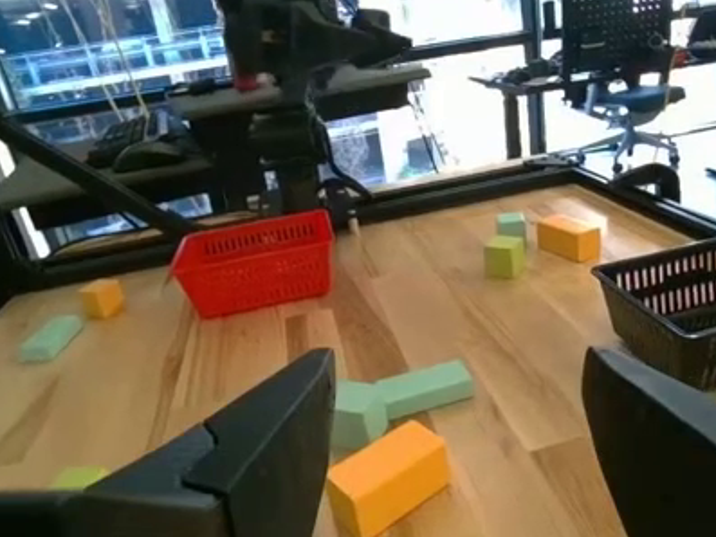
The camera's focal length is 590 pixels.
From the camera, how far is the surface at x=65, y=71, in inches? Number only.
133.8
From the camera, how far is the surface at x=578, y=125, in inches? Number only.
129.3
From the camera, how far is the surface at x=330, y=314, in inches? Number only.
21.4
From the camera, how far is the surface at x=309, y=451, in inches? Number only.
3.4
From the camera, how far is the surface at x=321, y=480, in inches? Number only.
3.7
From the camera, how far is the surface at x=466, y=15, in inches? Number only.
133.9
